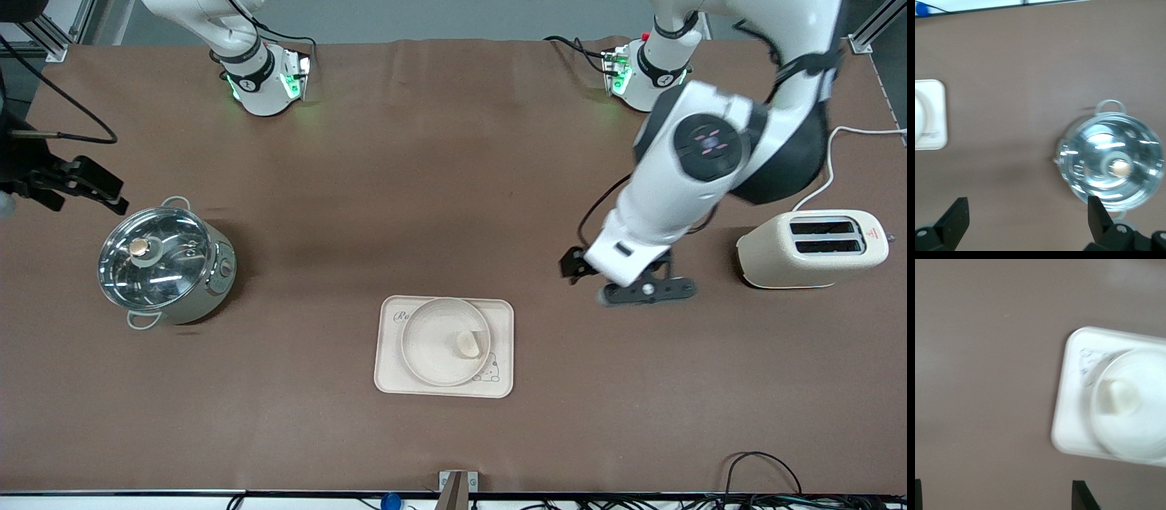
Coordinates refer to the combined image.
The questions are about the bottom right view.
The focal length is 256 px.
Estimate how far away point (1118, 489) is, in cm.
47.1
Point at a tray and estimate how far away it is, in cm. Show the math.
Location: (1072, 435)
Opposite edges: (1132, 462), (1150, 336)
Apparent size = sqrt((1150 - 1132)^2 + (462 - 336)^2) = 127 px
Physical size ≈ 22.6 cm
Distance from the camera = focal length * physical size / apparent size = 256 * 22.6 / 127 = 45.6 cm
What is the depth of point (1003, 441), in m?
0.46
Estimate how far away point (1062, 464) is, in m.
0.46
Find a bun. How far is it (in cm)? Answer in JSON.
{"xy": [1119, 397], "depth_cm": 41.3}
